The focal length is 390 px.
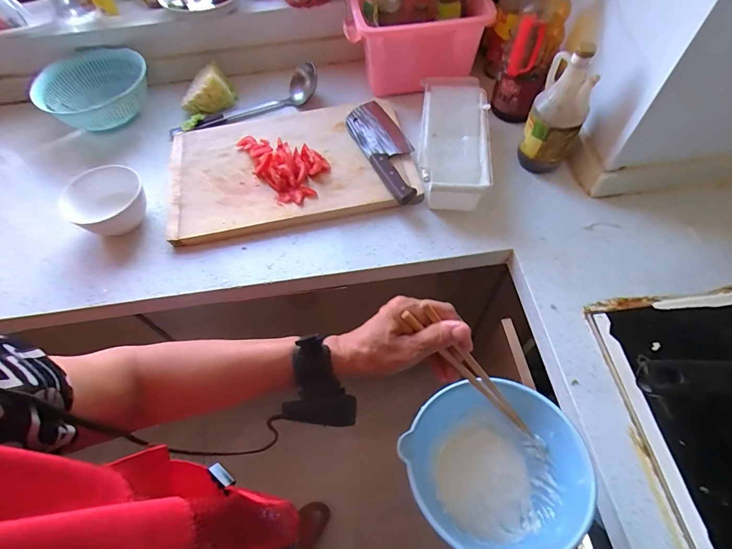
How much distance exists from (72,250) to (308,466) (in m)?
0.860

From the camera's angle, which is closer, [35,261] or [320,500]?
[35,261]

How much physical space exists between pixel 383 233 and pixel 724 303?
1.687ft

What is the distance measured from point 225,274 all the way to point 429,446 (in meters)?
0.412

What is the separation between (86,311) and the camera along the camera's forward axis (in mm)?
630

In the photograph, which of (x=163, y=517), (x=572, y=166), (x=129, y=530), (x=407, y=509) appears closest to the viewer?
(x=129, y=530)

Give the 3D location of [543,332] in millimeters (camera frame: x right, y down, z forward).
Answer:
(263, 86, 584)

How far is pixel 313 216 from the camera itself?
0.680 m

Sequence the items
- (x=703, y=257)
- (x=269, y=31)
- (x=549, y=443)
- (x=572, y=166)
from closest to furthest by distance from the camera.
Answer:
(x=549, y=443)
(x=703, y=257)
(x=572, y=166)
(x=269, y=31)

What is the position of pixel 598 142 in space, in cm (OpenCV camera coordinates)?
(39.9, -22.6, 67.4)

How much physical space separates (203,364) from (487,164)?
1.759ft

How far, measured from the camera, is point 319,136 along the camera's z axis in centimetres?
77.5

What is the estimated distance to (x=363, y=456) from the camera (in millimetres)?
1183

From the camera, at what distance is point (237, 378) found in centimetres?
37.3

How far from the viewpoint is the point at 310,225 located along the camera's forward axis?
2.266ft

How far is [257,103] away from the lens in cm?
83.8

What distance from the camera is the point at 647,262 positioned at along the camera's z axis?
24.64 inches

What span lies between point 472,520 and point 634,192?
0.604m

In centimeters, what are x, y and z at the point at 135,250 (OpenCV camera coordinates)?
(-39.6, -4.2, 67.6)

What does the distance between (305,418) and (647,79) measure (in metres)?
0.645

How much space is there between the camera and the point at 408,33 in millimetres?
720

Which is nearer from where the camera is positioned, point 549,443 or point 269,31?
point 549,443
